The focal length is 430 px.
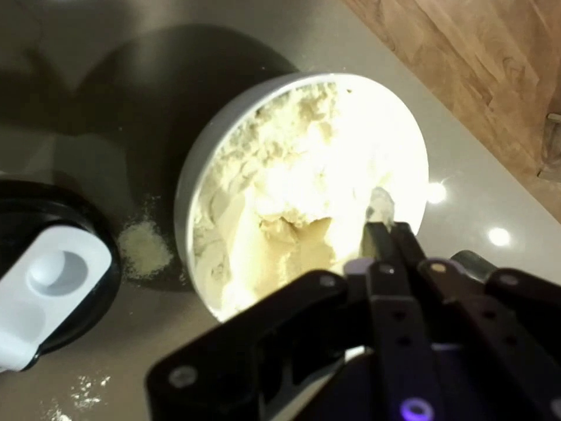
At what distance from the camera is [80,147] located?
23.6cm

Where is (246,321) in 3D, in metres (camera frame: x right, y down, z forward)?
(-0.008, 0.027, 0.103)

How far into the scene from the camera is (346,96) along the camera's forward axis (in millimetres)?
227

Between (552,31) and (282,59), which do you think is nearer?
(282,59)

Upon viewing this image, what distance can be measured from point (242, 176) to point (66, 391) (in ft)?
0.611

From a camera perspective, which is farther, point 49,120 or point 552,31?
point 552,31

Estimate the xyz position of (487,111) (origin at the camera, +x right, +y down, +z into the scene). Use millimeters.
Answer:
(850, -408, 1705)

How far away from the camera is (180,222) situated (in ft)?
0.714

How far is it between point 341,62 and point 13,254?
223mm

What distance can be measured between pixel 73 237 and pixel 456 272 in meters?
0.167

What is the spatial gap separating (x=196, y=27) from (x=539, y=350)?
0.228 metres

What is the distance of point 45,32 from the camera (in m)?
0.212

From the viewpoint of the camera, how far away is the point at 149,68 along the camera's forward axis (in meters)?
0.239

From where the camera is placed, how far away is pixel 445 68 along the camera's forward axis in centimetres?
151.5

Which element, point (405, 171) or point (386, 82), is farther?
point (386, 82)

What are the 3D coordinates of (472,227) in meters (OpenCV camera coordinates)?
(0.204, 0.018, 0.441)

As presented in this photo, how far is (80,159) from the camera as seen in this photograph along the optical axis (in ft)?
0.782

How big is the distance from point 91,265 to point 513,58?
6.236 ft

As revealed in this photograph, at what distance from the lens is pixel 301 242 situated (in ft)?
0.920

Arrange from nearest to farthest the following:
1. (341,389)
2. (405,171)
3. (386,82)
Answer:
(341,389) → (405,171) → (386,82)

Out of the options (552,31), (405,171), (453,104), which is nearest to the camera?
(405,171)

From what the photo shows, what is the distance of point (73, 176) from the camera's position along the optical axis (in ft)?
0.786

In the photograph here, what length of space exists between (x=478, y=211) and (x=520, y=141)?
172.8cm
